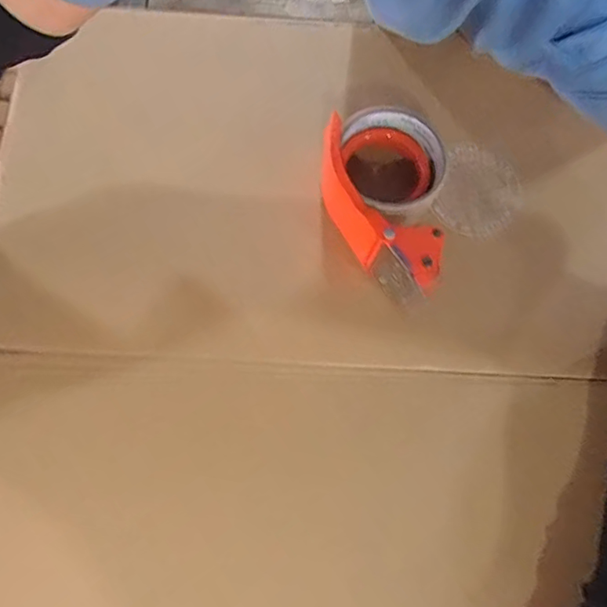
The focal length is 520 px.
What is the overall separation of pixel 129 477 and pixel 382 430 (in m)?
0.195

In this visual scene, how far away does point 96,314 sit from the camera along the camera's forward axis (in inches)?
15.27

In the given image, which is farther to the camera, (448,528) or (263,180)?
(263,180)

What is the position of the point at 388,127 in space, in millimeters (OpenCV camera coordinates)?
(65, -134, 398)

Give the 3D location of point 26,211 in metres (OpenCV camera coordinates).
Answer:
(-0.208, -0.069, 0.391)

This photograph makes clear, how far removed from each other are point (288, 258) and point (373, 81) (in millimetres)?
176

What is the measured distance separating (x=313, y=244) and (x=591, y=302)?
225mm

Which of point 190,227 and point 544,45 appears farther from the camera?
point 190,227

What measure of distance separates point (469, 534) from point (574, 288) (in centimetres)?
20.8

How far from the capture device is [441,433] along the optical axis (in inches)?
16.07

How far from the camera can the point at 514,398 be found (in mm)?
409

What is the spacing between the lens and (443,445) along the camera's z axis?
0.407 meters

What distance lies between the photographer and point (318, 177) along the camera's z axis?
17.05 inches

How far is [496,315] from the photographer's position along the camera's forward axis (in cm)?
41.0

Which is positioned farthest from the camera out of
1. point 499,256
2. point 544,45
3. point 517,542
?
point 499,256

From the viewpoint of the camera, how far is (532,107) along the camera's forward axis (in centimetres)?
44.5

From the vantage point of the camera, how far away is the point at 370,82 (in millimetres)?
452

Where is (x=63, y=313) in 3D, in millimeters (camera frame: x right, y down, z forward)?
(-177, 7, 384)

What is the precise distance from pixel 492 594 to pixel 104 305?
1.125 ft

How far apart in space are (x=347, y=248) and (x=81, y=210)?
8.22 inches

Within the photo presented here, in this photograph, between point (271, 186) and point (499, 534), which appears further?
point (271, 186)

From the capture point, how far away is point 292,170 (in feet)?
1.420

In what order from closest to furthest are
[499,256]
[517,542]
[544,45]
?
1. [544,45]
2. [517,542]
3. [499,256]
